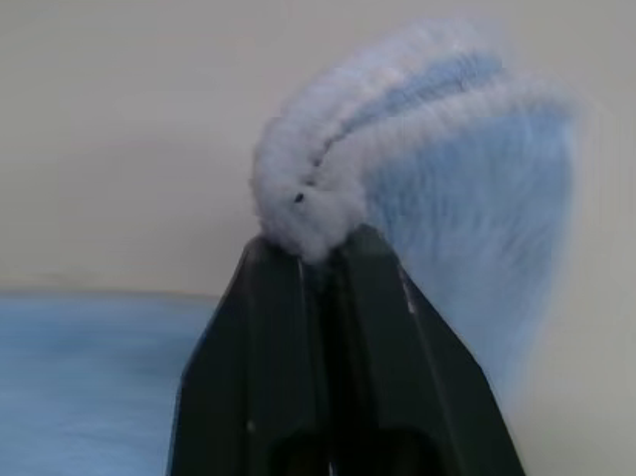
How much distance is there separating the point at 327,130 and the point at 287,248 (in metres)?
0.019

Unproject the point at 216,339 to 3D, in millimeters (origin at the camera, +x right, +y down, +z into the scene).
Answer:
(-12, 12, 70)

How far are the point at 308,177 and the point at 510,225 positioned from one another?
0.055 meters

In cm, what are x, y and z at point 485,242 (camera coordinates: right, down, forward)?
(3.1, 0.1, 12.0)

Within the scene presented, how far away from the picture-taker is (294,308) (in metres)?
0.070

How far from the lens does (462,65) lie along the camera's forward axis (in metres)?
0.105

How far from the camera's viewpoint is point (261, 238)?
0.081 m

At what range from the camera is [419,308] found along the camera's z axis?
0.237ft

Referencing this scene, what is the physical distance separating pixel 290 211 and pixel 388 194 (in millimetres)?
24

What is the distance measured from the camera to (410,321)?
0.229 feet

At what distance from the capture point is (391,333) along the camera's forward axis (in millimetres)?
68

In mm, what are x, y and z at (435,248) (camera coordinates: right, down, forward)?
(20, 2, 110)

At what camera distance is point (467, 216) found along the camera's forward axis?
0.113 meters

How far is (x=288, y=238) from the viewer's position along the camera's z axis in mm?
78

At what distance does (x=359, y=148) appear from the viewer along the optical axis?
0.287 ft
